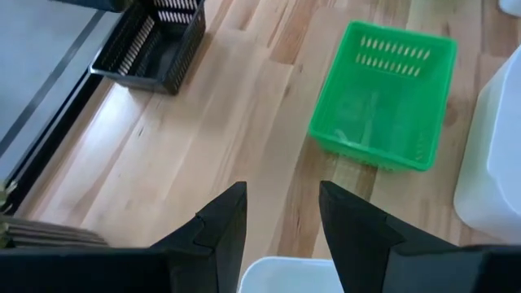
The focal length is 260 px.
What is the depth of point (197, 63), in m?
0.387
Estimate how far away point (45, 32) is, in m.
1.845
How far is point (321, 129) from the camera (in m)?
0.289
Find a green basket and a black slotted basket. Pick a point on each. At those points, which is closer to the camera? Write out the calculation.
Green basket: at (377, 120), depth ≈ 31.5 cm
Black slotted basket: at (143, 58), depth ≈ 40.2 cm
Depths: 31.5 < 40.2
Closer to the camera: green basket
